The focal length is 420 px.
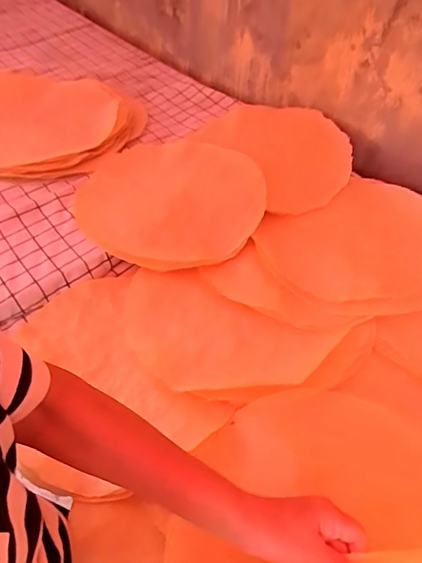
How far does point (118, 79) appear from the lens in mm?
1213

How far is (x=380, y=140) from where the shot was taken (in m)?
0.921

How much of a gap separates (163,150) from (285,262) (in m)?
0.402

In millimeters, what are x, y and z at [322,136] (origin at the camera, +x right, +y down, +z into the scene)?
(245, -313, 948)

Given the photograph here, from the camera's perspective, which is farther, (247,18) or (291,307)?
(247,18)

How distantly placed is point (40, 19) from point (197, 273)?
48.06 inches

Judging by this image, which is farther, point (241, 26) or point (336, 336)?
point (241, 26)

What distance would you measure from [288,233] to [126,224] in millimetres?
312

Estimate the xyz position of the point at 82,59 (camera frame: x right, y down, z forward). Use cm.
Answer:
(-37.2, -63.7, 127.7)

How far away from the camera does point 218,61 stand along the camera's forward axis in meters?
1.242

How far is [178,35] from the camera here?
4.285ft

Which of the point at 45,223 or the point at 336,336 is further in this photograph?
the point at 45,223

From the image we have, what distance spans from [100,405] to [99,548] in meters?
0.210

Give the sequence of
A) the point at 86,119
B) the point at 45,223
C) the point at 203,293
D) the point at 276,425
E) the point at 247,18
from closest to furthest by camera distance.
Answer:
the point at 276,425
the point at 203,293
the point at 45,223
the point at 86,119
the point at 247,18

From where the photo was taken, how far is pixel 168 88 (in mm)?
1171

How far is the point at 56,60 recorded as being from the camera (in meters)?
1.271

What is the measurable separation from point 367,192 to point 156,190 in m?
0.429

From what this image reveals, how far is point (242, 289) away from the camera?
69.7 centimetres

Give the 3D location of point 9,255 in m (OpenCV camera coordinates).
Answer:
(-0.345, -0.041, 0.723)

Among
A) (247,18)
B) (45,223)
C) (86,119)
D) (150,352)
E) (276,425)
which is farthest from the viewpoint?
(247,18)

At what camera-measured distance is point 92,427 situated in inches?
14.10

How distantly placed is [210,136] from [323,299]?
57.5cm

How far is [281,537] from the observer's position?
327 mm
